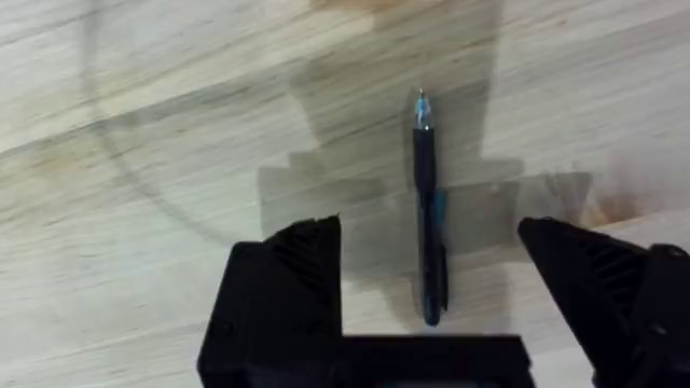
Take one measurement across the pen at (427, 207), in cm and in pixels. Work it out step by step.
Real size ≈ 1.5 cm
Edge pixels: (417, 208), (443, 206)
Size in pixels = √((443 − 417)² + (208 − 206)²) = 26 px
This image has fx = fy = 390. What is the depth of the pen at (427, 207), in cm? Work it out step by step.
Distance = focal length × real size / size in pixels = 390 × 1.5 / 26 = 22.5 cm
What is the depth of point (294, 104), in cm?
19.8
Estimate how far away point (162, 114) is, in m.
0.20
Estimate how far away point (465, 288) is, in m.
0.24
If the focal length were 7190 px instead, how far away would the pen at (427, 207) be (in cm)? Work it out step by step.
Distance = focal length × real size / size in pixels = 7190 × 1.5 / 26 = 414.8 cm
